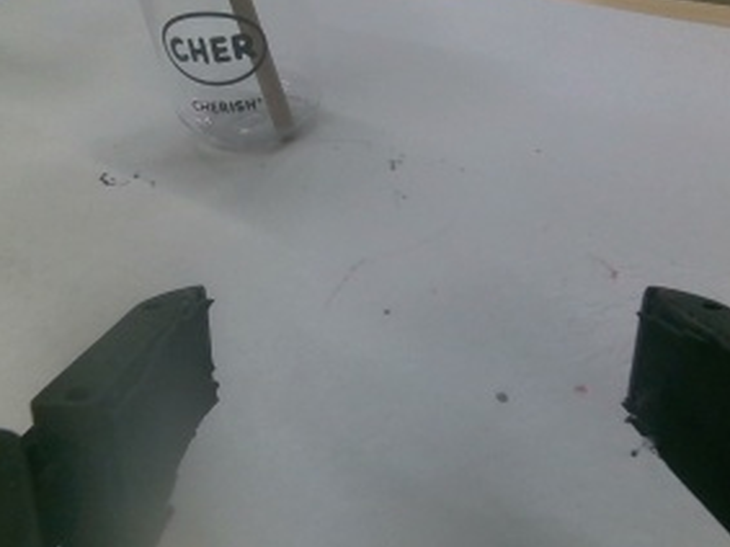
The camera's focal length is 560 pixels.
Q: Where in the image can you see the cup?
A: (228, 70)
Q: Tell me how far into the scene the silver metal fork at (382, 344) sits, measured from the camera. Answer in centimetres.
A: This photo doesn't show any silver metal fork.
